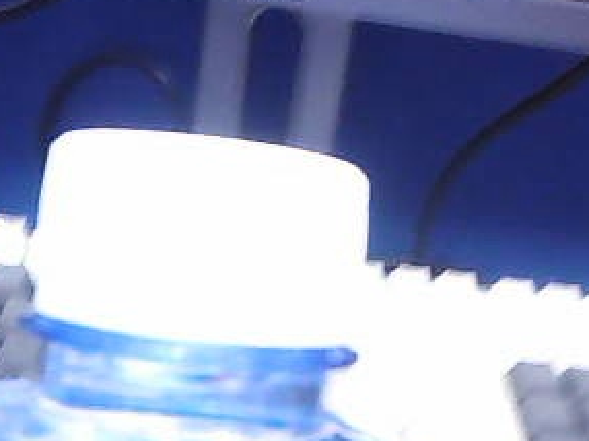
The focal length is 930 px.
<question>What is the distance between the camera and pixel column 17, row 266? Answer in a sentence.</question>
<answer>The estimated depth of pixel column 17, row 266 from the camera is 0.368 m.</answer>
<question>Depth of pixel column 5, row 250 from the viewer? Answer in a sentence.</question>
<answer>Relative to the camera, pixel column 5, row 250 sits at a depth of 0.378 m.</answer>
<question>Distance from camera: which is greater, pixel column 493, row 394 or pixel column 489, row 50? Answer in a sentence.</question>
<answer>Looking at pixel column 493, row 394 and pixel column 489, row 50, the one further back is pixel column 489, row 50.</answer>
<question>depth from camera for pixel column 361, row 392
Answer in a sentence.</question>
<answer>Pixel column 361, row 392 sits 0.339 m from the camera.</answer>
